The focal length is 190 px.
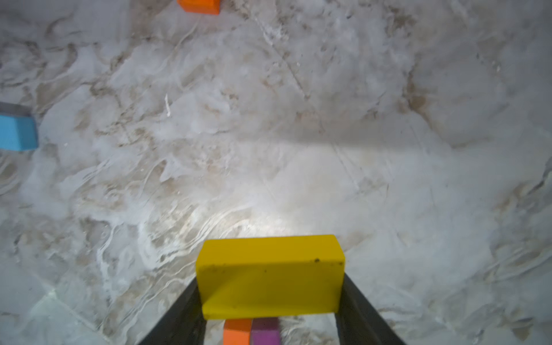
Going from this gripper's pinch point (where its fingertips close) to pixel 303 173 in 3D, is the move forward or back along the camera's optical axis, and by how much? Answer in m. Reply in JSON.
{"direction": "forward", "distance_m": 0.085}

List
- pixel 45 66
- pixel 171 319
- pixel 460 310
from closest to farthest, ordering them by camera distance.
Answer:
pixel 171 319, pixel 45 66, pixel 460 310

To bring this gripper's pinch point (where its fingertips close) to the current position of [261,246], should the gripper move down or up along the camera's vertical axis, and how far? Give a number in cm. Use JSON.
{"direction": "up", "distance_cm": 2.0}

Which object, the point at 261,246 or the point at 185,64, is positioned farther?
the point at 185,64

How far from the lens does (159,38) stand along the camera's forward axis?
16.2 centimetres

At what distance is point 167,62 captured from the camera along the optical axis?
166mm

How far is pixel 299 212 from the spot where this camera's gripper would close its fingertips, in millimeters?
98

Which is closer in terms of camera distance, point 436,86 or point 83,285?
point 436,86

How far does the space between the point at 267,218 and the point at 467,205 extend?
18.8 centimetres

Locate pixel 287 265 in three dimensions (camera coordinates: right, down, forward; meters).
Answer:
(0.006, 0.035, 0.077)

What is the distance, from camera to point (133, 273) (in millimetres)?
215

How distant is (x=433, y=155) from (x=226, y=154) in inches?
7.33

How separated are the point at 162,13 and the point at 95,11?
0.057 metres

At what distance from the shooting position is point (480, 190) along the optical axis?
6.95 inches

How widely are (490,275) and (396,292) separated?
9.2 centimetres

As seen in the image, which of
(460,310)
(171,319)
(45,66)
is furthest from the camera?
(460,310)

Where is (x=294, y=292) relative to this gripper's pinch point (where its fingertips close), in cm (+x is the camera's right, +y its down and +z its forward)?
(0.9, -0.3, -1.4)

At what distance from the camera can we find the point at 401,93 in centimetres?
16.2

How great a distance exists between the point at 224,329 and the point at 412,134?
26.1cm

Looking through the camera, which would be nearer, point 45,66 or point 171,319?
point 171,319

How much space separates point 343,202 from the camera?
0.185m

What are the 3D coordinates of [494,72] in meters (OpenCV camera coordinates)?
(0.179, -0.074, 0.155)

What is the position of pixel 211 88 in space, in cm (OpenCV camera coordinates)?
(-5.3, -6.7, 16.8)

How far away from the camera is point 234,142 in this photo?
0.177 m

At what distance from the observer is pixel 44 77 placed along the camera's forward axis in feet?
0.569

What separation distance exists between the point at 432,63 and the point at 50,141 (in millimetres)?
349

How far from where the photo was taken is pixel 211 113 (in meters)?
0.173
